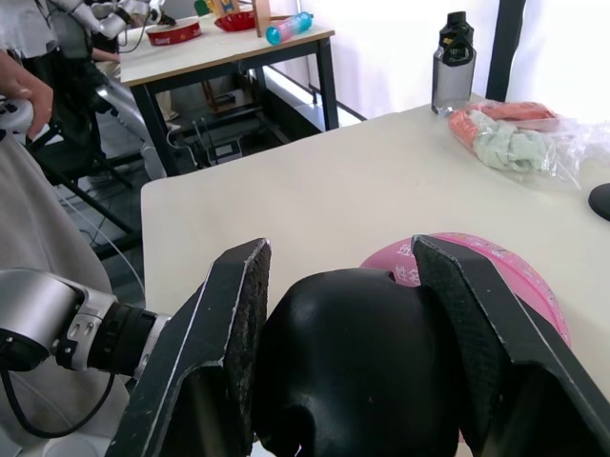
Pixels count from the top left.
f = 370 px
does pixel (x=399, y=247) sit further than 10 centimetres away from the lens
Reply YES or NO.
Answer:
YES.
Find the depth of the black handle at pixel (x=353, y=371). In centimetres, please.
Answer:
Looks like 6.5 centimetres.
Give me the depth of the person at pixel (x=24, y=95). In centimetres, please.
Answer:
47.7 centimetres.
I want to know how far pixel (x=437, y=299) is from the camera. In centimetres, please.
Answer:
8.2 centimetres.
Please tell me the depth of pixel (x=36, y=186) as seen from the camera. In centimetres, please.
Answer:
Approximately 63.4 centimetres.
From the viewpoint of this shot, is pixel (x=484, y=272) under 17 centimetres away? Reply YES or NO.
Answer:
YES.
